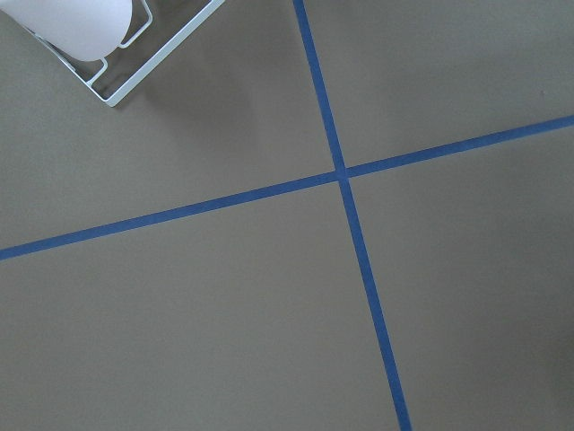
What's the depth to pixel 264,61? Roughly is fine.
41 cm.
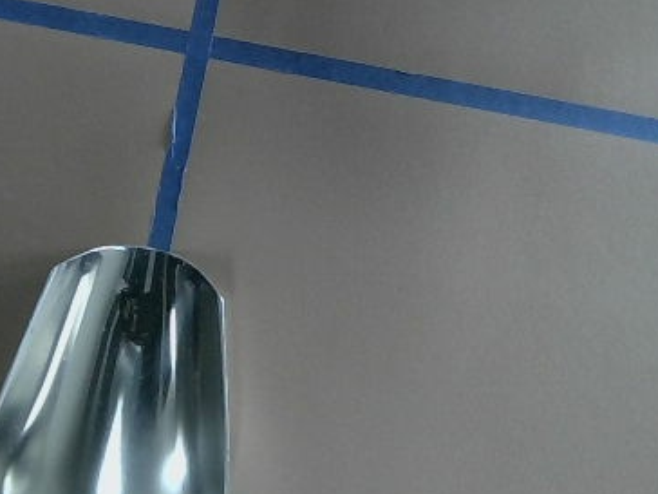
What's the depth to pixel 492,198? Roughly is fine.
36 cm.
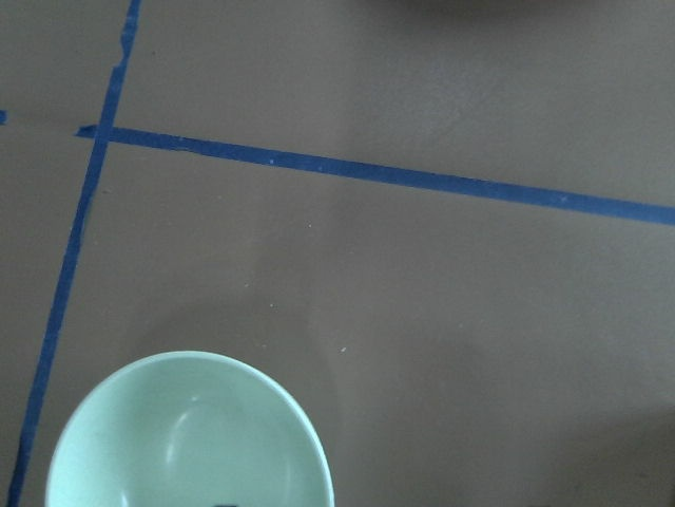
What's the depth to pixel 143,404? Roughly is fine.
26 cm.
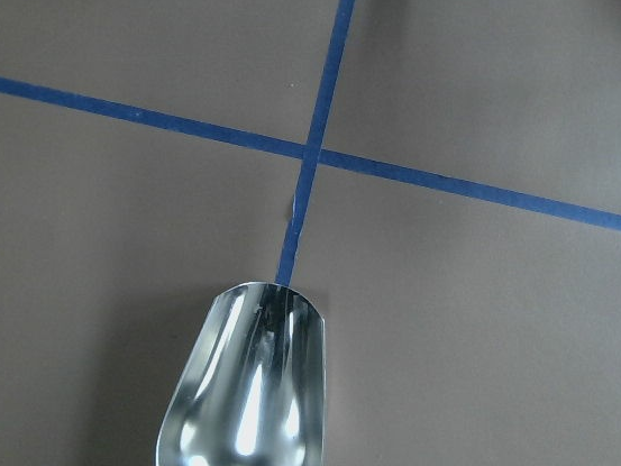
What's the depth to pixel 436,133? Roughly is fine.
34 cm.
